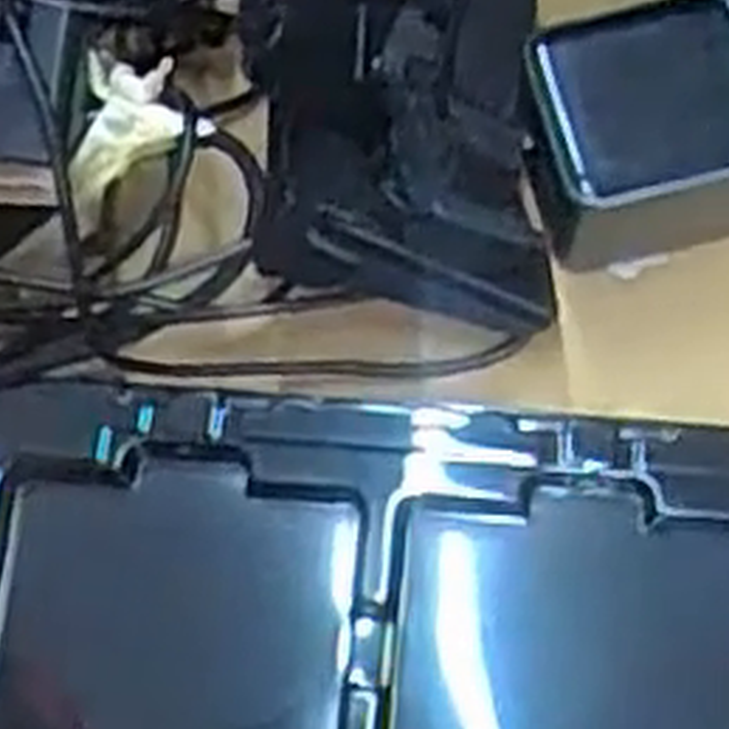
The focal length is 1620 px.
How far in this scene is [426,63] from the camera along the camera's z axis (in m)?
0.41

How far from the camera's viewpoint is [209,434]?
17.23 inches

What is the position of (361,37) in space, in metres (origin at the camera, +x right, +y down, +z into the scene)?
(-0.001, -0.085, 0.415)

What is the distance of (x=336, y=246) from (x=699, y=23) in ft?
0.37

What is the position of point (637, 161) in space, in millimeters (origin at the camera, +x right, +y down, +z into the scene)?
(68, -50, 396)

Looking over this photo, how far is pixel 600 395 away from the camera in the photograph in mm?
435

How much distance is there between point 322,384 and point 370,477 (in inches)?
1.22

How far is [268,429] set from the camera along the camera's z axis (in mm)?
436

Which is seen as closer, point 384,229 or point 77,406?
point 384,229

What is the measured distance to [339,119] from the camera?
41.1 cm

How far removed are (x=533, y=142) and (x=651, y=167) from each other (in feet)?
0.16

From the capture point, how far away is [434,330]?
17.21 inches

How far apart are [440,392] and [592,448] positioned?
0.05m

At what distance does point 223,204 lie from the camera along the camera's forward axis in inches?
19.25

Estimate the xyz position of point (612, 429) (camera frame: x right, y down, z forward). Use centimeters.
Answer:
(6.6, 1.7, 42.9)

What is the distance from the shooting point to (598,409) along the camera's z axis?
0.43 meters

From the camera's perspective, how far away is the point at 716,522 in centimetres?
41.9

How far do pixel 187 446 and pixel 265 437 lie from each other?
0.071 feet

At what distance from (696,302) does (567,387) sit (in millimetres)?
45
